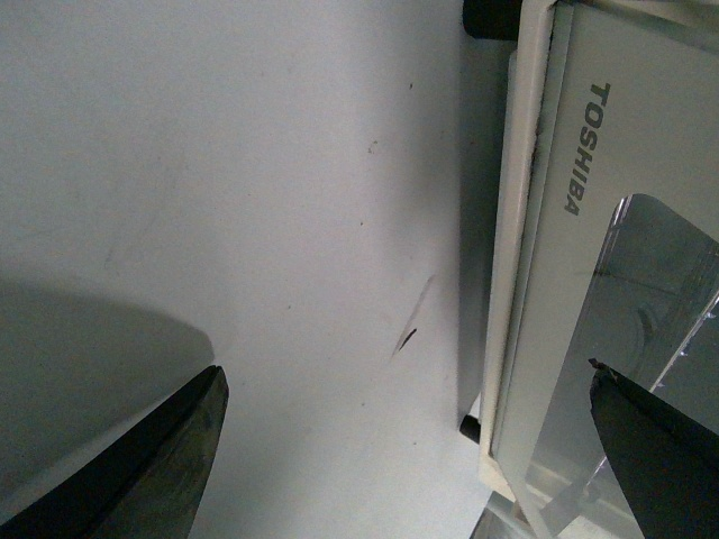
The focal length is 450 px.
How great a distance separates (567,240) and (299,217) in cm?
9.2

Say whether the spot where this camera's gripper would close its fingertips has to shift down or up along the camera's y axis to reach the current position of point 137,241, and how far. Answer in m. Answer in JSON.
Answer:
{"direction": "up", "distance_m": 0.027}

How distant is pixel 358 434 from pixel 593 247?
0.393ft

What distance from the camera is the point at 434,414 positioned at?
0.293 meters

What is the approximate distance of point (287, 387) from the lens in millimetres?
134

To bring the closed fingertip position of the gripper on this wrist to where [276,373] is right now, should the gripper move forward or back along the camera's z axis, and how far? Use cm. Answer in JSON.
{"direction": "forward", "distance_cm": 2.5}

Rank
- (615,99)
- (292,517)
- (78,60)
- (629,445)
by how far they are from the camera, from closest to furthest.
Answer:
(78,60) → (629,445) → (615,99) → (292,517)

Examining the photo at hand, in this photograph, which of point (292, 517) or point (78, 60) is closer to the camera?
point (78, 60)

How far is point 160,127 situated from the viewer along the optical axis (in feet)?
0.247

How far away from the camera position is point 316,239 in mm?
120

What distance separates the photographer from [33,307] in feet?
0.228

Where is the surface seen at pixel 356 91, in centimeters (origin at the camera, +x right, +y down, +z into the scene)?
(-0.1, -4.7, 11.3)

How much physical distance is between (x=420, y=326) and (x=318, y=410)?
0.073 meters

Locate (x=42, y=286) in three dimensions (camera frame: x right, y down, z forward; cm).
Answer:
(-5.0, 0.2, 7.0)

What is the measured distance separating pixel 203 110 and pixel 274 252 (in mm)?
37

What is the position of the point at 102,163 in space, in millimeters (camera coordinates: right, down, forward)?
(-41, -18, 70)

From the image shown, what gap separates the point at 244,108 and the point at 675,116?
0.099 m

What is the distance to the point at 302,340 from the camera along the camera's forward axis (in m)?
0.132

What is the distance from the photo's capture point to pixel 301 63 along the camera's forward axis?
95 mm

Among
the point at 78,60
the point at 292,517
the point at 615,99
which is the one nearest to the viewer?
the point at 78,60

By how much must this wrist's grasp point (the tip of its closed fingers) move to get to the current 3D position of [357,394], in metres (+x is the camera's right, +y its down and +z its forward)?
(-0.009, 0.026, 0.077)

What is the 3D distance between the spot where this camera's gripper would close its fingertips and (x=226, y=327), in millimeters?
41

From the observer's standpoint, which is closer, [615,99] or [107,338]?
[107,338]

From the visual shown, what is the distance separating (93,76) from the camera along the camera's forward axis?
0.065 m

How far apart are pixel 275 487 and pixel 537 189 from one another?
0.430 ft

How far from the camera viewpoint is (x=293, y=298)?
4.75 inches
